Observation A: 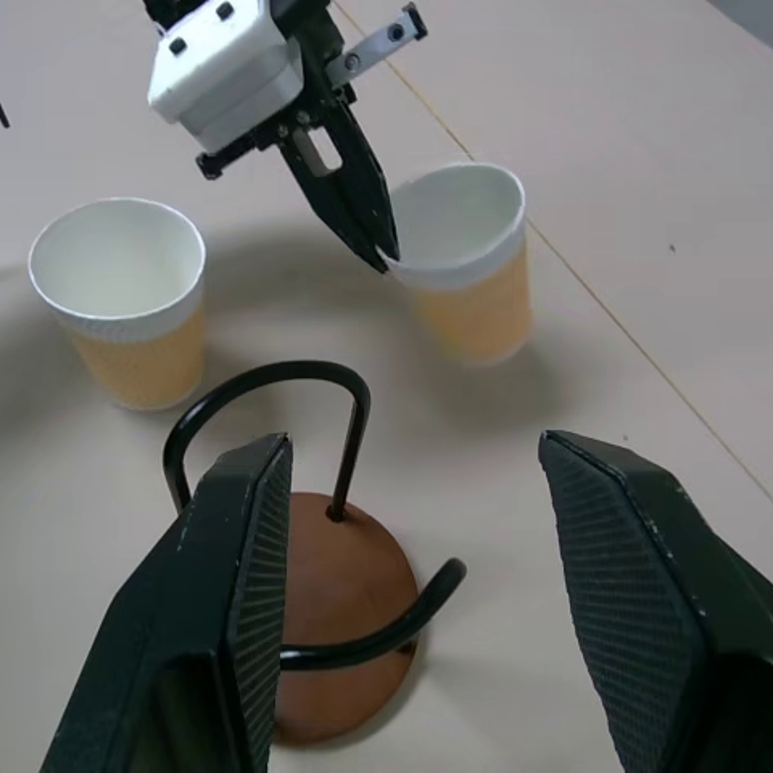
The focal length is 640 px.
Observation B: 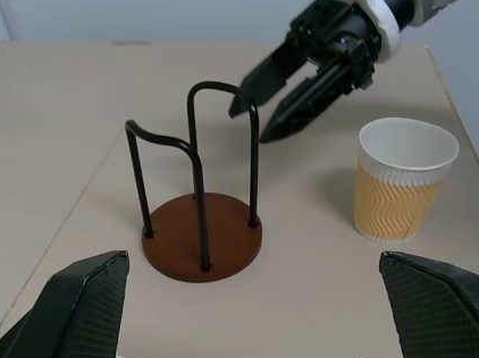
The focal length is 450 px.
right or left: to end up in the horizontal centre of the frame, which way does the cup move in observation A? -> Right.
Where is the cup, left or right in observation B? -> Right.
